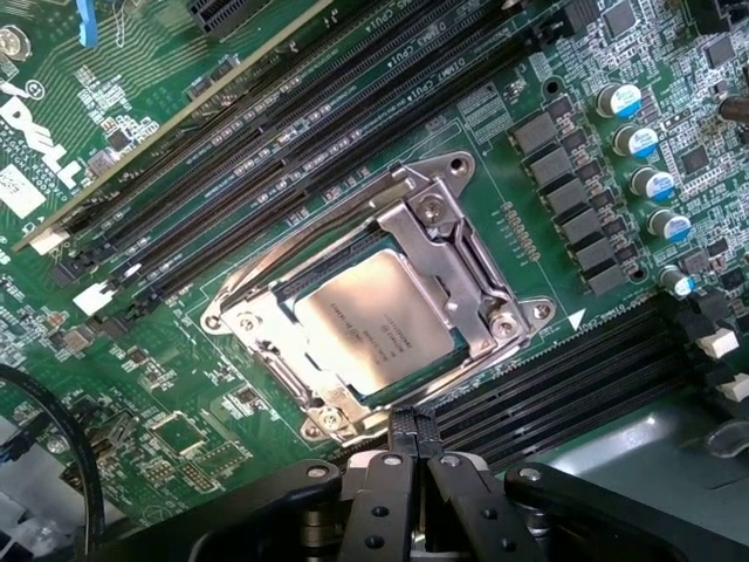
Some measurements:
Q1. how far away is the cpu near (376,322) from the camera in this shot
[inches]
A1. Approximately 6 inches.

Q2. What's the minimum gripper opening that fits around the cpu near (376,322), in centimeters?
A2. Approximately 4 centimeters.

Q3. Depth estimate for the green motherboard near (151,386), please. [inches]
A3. Approximately 7 inches.

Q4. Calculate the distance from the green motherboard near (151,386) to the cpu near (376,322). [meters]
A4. Approximately 0.09 meters.

